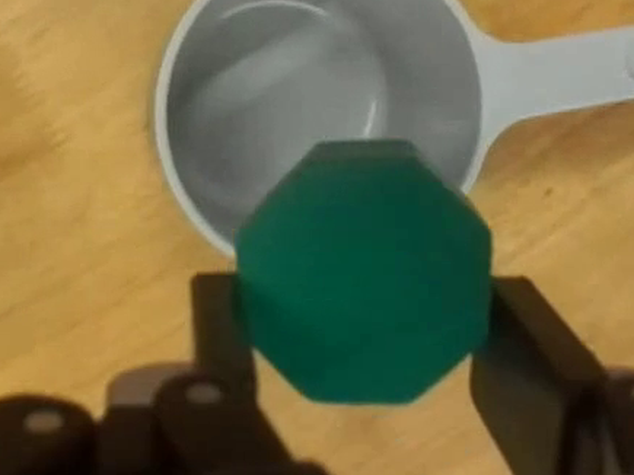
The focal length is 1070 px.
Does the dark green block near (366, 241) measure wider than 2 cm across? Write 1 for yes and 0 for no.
1

